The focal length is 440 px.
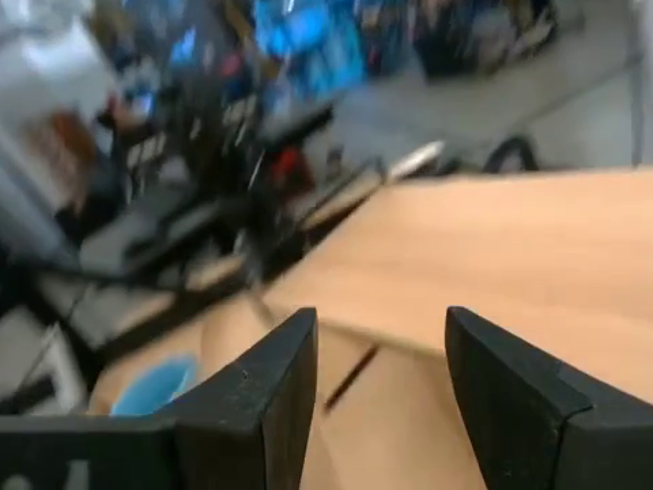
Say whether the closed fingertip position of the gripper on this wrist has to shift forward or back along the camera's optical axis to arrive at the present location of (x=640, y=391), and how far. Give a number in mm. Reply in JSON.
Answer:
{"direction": "forward", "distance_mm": 70}

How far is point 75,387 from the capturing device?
662 mm

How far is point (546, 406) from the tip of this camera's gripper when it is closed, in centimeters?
4.9

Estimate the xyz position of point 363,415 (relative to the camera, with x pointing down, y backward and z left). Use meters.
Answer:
(0.165, -0.424, -0.037)

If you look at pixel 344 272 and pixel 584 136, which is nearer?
pixel 344 272

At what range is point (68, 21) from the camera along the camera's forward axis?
402.5 cm

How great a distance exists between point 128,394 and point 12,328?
49.5 centimetres

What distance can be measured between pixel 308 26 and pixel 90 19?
201.5cm

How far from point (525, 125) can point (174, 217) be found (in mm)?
2588

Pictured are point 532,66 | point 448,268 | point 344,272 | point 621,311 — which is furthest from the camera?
point 532,66

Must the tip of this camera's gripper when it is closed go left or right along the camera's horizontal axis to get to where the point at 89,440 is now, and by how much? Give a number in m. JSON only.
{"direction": "left", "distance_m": 0.034}

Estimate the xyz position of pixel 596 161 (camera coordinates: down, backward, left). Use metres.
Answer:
(-0.424, -2.166, -1.369)

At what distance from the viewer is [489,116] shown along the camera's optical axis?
127.74 inches

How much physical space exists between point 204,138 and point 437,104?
12.489 feet

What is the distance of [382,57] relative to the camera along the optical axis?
4775 millimetres

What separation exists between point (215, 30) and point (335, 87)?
13.272 ft

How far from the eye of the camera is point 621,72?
116.03 inches

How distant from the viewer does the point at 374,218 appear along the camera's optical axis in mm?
426

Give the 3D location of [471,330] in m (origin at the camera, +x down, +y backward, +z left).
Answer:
(0.018, -0.090, -0.030)

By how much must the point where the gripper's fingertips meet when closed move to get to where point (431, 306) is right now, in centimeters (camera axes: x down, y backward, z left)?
(2.0, -17.3, -5.3)

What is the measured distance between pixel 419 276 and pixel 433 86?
4707 millimetres

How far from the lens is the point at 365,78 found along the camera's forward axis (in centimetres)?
518.2

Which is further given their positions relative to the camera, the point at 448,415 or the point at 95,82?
the point at 95,82

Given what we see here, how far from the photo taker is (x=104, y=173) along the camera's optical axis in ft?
10.354

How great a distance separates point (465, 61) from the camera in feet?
13.670

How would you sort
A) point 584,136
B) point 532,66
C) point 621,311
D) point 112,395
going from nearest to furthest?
1. point 621,311
2. point 112,395
3. point 584,136
4. point 532,66

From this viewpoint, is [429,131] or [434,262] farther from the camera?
[429,131]
